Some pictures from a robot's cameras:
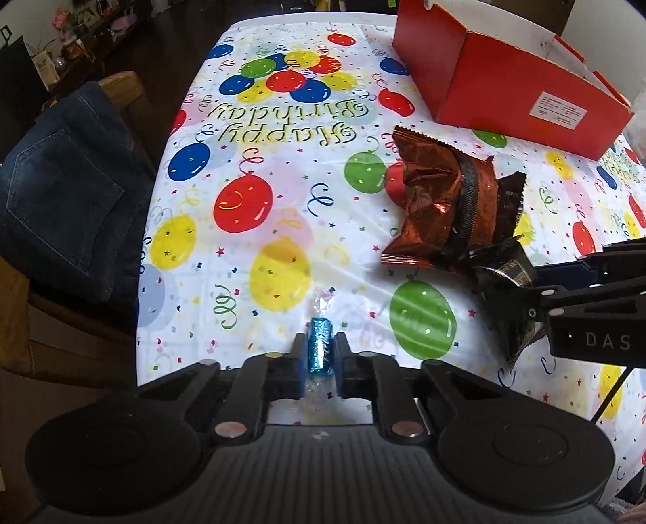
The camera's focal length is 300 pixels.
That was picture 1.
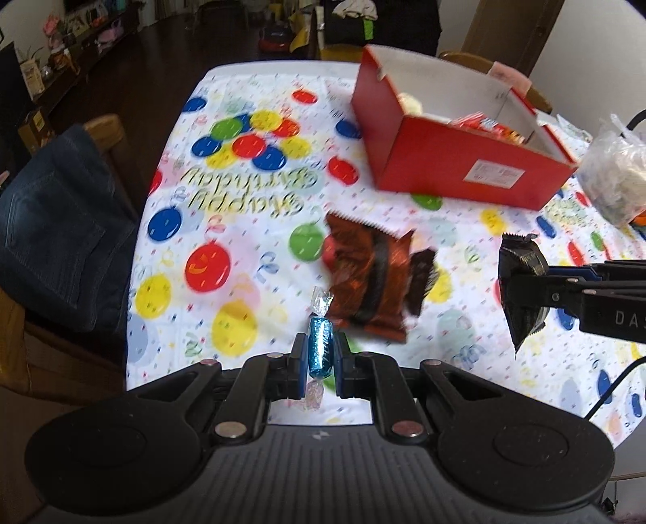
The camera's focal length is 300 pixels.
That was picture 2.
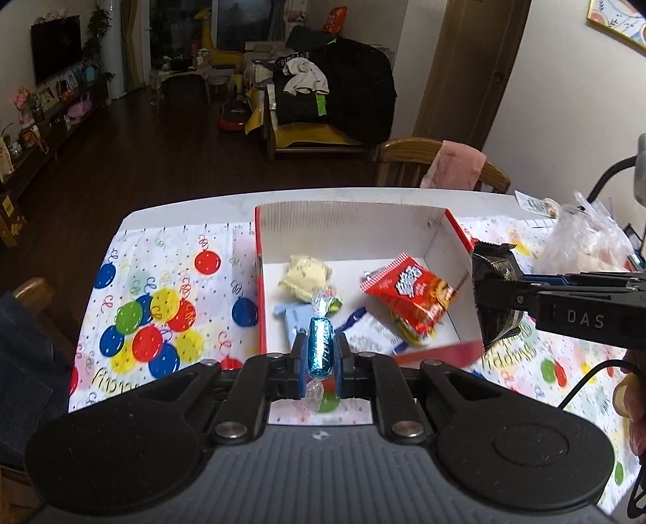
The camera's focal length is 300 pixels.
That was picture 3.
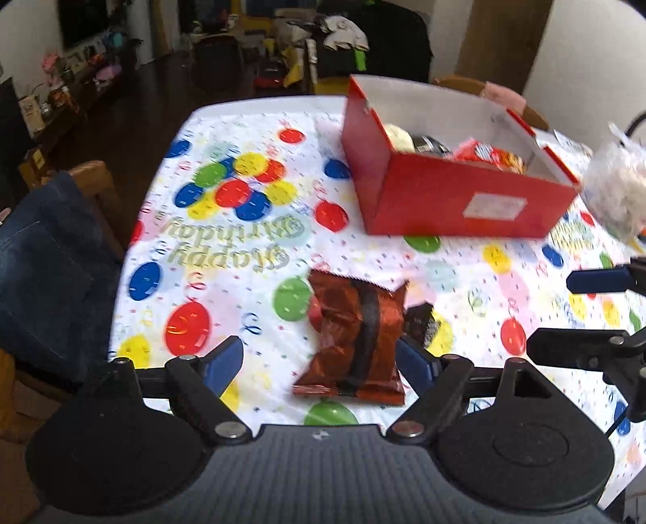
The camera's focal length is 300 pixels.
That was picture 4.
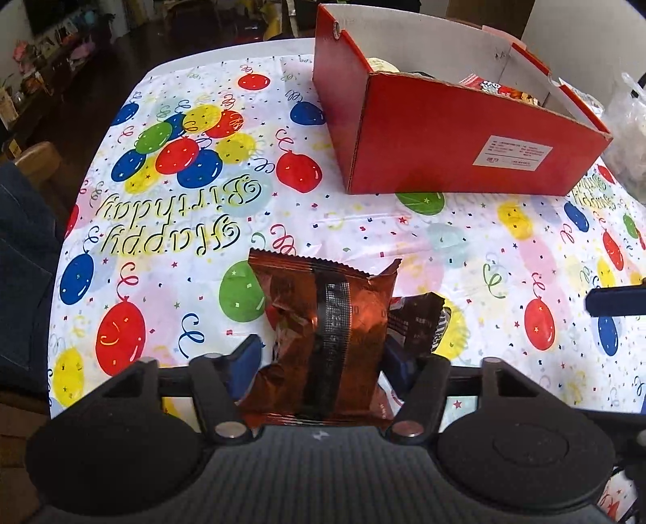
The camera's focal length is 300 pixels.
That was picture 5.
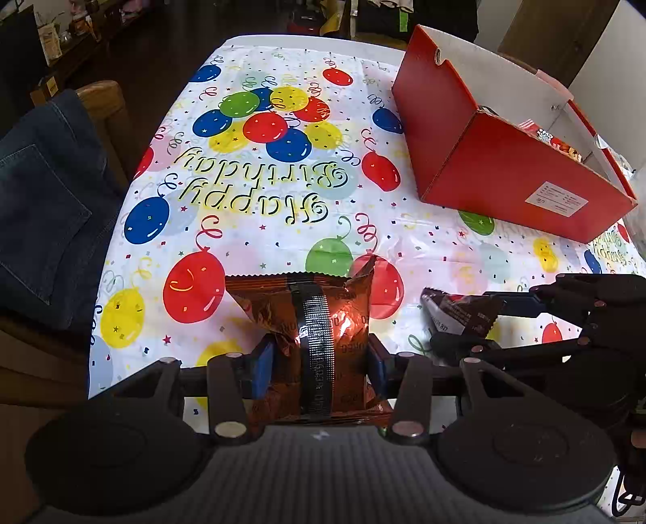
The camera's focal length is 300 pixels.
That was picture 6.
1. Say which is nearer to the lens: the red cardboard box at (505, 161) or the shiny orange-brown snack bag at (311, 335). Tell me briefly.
The shiny orange-brown snack bag sits closer.
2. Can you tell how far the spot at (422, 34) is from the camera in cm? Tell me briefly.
About 24.4 cm.
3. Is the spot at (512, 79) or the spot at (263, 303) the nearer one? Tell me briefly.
the spot at (263, 303)
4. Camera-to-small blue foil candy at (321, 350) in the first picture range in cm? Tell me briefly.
Maybe 14.3 cm.
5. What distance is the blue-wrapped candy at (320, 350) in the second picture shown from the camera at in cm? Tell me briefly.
It's roughly 13.6 cm from the lens.
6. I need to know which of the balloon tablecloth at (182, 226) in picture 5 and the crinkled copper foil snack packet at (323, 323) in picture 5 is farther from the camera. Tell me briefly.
the balloon tablecloth
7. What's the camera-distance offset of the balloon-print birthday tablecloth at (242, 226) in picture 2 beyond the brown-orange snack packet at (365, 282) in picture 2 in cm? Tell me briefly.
Something like 6.6 cm.
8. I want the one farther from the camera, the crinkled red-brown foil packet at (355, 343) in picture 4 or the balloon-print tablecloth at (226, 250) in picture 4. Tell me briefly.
Farther: the balloon-print tablecloth
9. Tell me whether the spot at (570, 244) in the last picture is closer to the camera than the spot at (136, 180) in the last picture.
No.
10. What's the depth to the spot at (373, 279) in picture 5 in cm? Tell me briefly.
14.6 cm or so.
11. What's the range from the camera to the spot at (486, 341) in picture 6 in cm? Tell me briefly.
I'd estimate 15.9 cm.
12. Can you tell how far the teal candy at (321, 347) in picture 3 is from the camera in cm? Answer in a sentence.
The camera is 13.3 cm from the teal candy at (321, 347) in picture 3.
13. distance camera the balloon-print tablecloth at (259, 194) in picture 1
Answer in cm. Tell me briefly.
About 21.4 cm from the camera.
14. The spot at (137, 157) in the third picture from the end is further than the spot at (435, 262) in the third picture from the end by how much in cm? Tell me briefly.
It's 128.4 cm deeper.
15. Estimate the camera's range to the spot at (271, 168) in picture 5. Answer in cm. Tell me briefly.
24.5 cm or so.
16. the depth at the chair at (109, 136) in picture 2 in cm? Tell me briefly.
37.3 cm or so.
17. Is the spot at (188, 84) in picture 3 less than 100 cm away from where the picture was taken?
No.
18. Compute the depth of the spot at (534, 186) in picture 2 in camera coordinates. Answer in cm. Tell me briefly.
That's 31.9 cm.
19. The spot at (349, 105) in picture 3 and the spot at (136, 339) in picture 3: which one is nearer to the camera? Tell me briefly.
The spot at (136, 339) in picture 3 is closest.
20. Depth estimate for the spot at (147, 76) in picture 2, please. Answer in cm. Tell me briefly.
Around 178.7 cm.
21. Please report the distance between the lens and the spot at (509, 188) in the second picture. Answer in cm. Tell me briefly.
Its depth is about 32.4 cm.
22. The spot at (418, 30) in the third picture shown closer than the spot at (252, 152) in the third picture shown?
Yes.
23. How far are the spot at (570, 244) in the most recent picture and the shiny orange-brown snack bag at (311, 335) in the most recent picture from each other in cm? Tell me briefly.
Around 35.5 cm, point to point.
